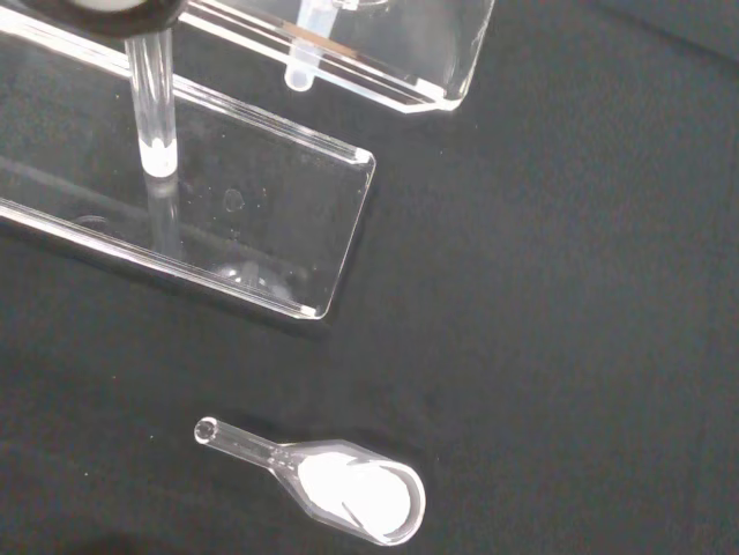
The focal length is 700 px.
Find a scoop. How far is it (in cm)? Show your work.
Pixel: (346, 495)
Endpoints: (196, 426), (423, 517)
Size in the image = √((423 − 196)² + (517 − 426)²) = 245 px
Real size ≈ 11.1 cm
Distance = focal length × real size ÷ size in the image = 700 × 11.1 ÷ 245 = 31.7 cm
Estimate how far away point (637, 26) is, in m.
0.453
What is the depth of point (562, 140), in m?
0.413
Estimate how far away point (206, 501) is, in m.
0.310
